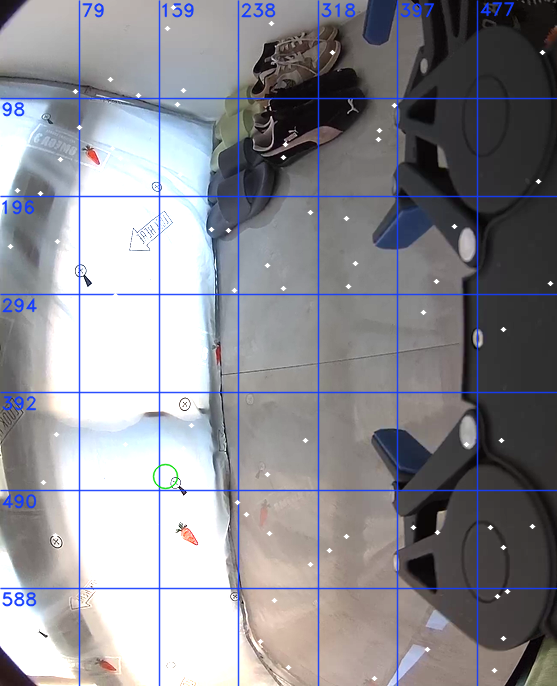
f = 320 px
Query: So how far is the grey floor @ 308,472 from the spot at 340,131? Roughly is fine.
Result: 607 millimetres
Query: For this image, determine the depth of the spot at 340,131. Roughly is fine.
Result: 482 millimetres
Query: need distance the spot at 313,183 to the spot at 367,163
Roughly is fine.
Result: 125 millimetres
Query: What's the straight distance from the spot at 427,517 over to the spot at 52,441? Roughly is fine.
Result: 666 millimetres
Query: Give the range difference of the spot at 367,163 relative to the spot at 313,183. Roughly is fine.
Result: -92 millimetres
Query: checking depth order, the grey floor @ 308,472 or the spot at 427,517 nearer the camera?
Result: the spot at 427,517
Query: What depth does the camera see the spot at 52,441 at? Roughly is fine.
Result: 464 millimetres
